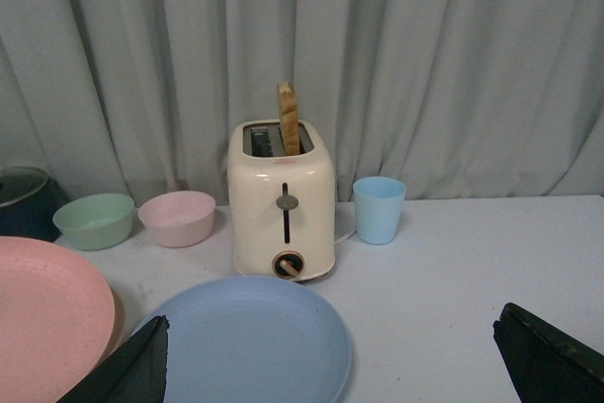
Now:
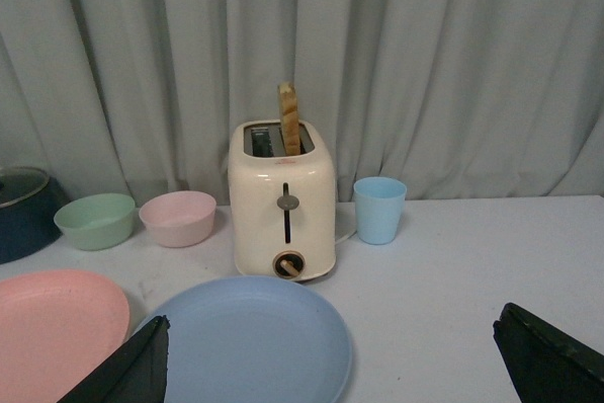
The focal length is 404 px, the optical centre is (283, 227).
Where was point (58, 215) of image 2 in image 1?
[57, 215]
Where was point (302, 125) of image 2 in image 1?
[301, 124]
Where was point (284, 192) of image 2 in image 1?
[284, 192]
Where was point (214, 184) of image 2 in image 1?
[214, 184]
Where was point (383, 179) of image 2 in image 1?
[383, 179]
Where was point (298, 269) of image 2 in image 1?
[298, 269]
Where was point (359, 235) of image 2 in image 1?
[359, 235]
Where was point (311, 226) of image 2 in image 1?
[310, 226]
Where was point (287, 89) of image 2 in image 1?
[287, 89]
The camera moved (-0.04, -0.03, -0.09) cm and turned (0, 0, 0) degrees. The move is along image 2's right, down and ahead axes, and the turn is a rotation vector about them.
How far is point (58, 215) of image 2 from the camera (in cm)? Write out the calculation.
Match in image 1: (57, 215)
Lens distortion: small
Without the rotation = (57, 215) rotated by (0, 0, 0) degrees = (57, 215)
Parallax in x = 57 - 58 = -1 px, too small to triangulate
Estimated depth ≈ 62.1 cm
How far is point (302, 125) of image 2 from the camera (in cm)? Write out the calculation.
Match in image 1: (301, 124)
Lens distortion: small
Without the rotation = (301, 124) rotated by (0, 0, 0) degrees = (301, 124)
Parallax in x = 301 - 302 = -1 px, too small to triangulate
Estimated depth ≈ 59.1 cm
